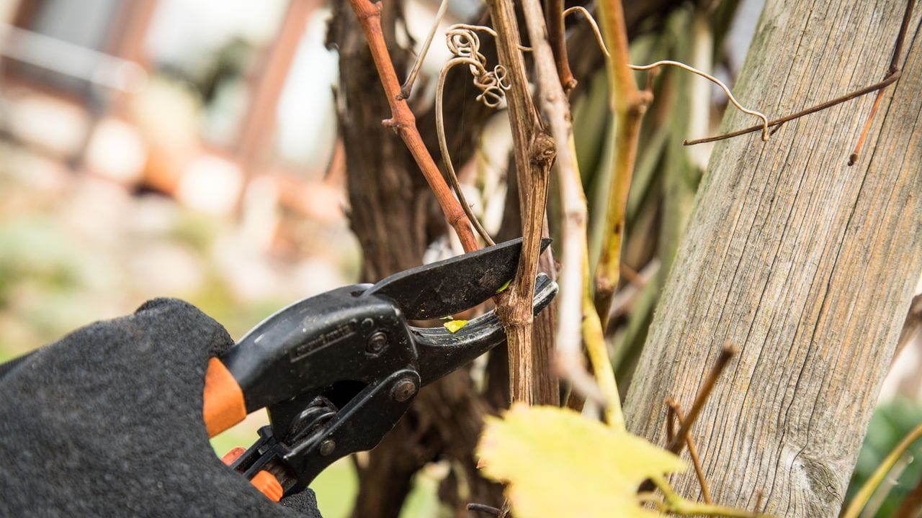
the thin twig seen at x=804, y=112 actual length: 7 centimeters.
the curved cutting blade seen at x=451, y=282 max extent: 6 centimeters.
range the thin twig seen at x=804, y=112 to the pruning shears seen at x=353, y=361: 16 centimeters.
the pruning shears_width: 5 centimeters.
